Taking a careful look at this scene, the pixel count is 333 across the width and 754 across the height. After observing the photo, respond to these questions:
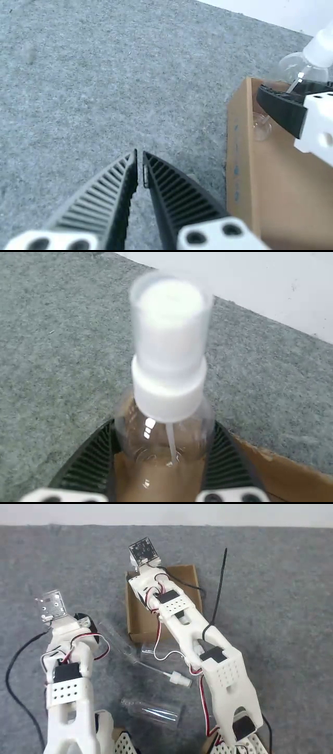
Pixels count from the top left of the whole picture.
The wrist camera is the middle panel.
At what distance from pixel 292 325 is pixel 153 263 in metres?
0.19

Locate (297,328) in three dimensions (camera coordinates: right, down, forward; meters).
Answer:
(0.160, -0.057, 0.284)

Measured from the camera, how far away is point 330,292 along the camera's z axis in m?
0.23

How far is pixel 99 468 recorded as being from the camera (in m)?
0.09

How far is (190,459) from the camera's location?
0.370 ft

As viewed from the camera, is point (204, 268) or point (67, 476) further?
point (204, 268)

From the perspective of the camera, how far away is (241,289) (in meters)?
0.28

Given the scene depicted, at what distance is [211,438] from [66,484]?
0.07 m

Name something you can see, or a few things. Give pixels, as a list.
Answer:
- clear bottle (167, 434)

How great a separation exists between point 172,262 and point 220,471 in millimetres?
279

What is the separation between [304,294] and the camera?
0.25 metres

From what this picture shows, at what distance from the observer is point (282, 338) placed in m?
0.28

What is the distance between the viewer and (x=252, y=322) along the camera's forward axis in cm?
29.0

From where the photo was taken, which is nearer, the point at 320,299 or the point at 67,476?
the point at 67,476

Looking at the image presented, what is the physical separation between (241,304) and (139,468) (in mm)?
252

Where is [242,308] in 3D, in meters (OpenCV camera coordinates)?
(0.099, -0.086, 0.300)

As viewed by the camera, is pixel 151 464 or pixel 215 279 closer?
pixel 151 464

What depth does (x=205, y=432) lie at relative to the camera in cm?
11.0
